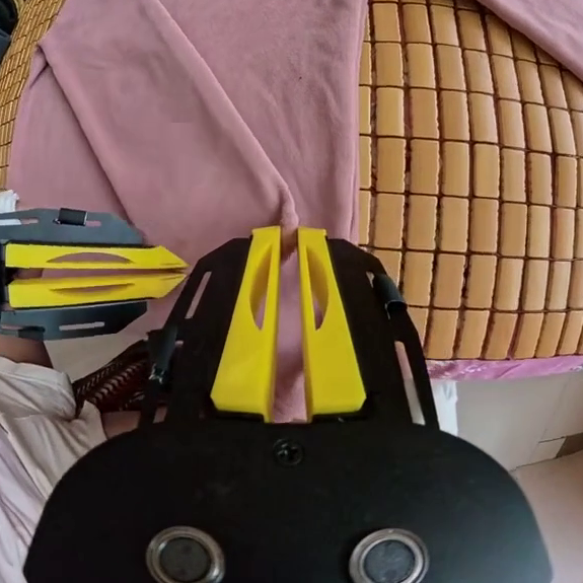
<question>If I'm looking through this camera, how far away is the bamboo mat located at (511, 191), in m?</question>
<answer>0.152 m.</answer>
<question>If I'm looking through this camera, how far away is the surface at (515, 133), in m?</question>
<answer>0.140 m.</answer>
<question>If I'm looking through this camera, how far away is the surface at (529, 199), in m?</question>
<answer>0.150 m.</answer>
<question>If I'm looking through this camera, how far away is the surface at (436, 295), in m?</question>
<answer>0.183 m.</answer>
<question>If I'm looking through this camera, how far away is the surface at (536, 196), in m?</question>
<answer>0.148 m.</answer>
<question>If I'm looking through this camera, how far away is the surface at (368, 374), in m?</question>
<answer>0.069 m.</answer>
